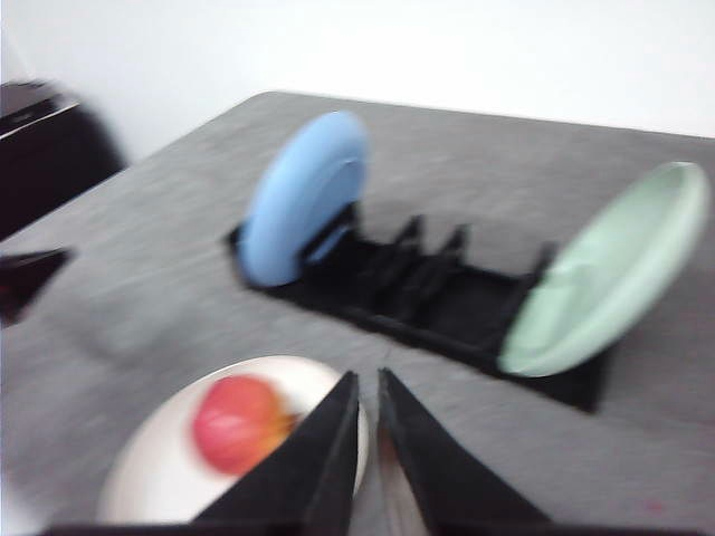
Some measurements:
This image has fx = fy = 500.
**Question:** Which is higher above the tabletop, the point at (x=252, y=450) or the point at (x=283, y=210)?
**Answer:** The point at (x=283, y=210).

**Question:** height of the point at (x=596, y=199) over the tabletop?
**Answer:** 0.000 metres.

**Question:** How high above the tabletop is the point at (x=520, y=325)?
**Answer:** 0.026 metres.

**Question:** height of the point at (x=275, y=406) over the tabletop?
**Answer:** 0.051 metres.

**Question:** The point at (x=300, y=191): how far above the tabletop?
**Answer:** 0.146 metres.

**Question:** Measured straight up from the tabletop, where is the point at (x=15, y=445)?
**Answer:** 0.000 metres.

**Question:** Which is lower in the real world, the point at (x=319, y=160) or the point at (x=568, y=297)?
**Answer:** The point at (x=568, y=297).

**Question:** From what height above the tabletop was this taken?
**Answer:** 0.379 metres.

